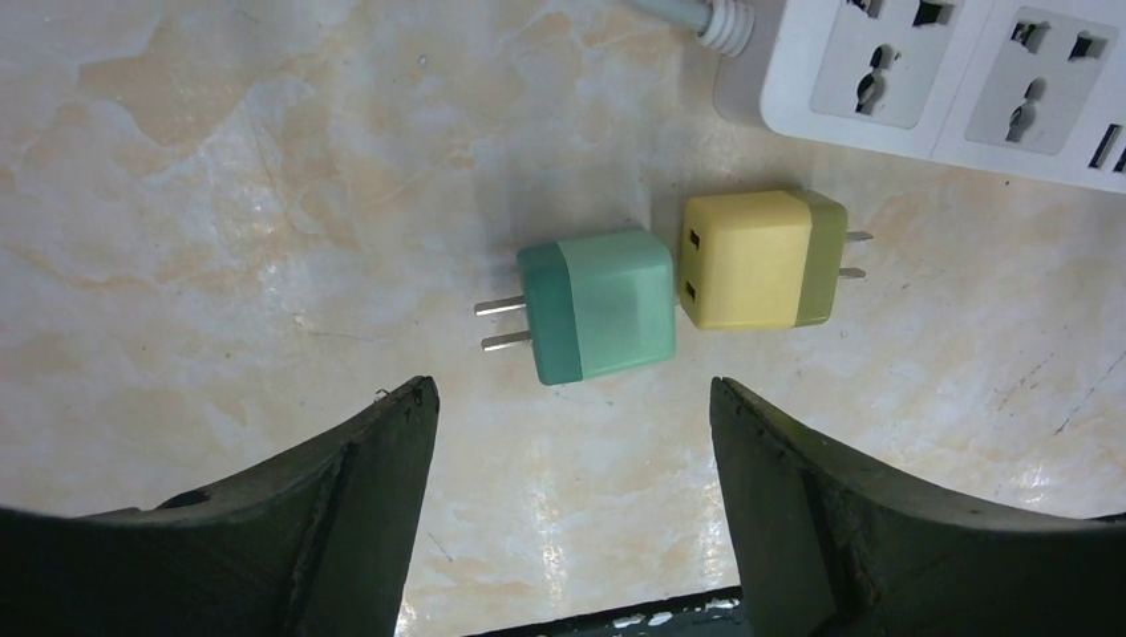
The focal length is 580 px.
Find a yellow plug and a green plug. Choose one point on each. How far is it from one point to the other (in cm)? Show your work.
Yellow plug: pixel (765, 259), depth ≈ 17.2 cm
Green plug: pixel (598, 307), depth ≈ 17.0 cm
Difference in the image plane ≈ 5.2 cm
Depth difference = 17.2 − 17.0 = 0.2 cm
Straight-line distance = √(difference in the image plane² + depth difference²) = √(5.2² + 0.2²) = 5.2 cm
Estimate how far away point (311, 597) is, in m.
0.078
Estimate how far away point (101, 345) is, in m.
0.181
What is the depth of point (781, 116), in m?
0.150
